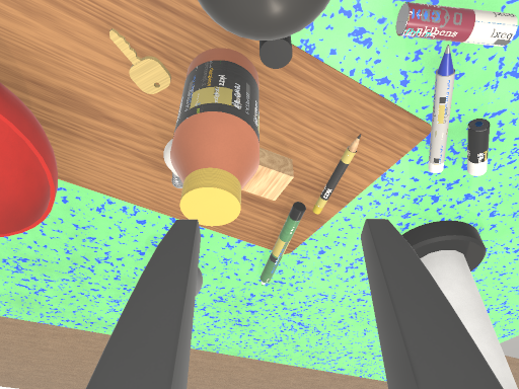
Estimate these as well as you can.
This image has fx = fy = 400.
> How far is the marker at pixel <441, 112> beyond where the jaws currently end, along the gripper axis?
134 millimetres along the approach axis.
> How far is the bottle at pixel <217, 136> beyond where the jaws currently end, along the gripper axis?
61 millimetres along the approach axis.
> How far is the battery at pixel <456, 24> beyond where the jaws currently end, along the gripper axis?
127 millimetres along the approach axis.
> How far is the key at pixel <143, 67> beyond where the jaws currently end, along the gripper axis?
141 millimetres along the approach axis.
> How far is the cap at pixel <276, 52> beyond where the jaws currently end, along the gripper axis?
115 millimetres along the approach axis.
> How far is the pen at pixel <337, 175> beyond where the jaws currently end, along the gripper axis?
138 millimetres along the approach axis.
